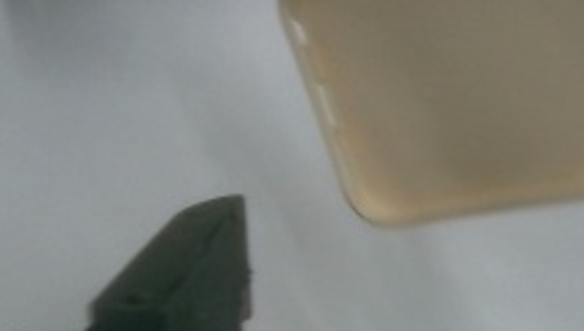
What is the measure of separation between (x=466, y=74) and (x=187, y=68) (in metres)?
0.15

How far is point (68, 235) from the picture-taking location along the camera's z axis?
0.23 meters

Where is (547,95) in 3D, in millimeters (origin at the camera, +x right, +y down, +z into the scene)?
(64, -18, 139)

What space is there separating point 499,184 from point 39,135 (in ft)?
0.61

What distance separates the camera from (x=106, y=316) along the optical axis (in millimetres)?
68

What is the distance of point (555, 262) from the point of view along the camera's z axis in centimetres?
22.1

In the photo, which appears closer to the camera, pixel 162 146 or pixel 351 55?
pixel 351 55

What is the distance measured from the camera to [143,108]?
0.26m

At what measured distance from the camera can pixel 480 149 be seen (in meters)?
0.15

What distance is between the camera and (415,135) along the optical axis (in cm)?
16.2

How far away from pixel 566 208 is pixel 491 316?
0.208 ft

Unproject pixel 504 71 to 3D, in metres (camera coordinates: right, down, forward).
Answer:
(0.054, -0.024, 0.145)

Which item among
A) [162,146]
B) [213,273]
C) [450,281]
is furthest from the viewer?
[162,146]

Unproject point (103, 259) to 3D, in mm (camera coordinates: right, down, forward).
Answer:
(-66, 34, 221)

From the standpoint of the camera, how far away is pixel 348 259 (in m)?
0.22

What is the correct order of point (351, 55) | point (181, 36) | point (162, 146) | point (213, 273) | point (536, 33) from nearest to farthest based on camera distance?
point (213, 273)
point (536, 33)
point (351, 55)
point (162, 146)
point (181, 36)

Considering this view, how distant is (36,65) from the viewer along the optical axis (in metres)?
0.27

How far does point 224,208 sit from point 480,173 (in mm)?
82

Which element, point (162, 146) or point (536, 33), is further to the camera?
point (162, 146)

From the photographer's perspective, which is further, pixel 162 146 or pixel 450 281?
pixel 162 146

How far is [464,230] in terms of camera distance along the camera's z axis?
0.751ft

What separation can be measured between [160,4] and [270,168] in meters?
0.11
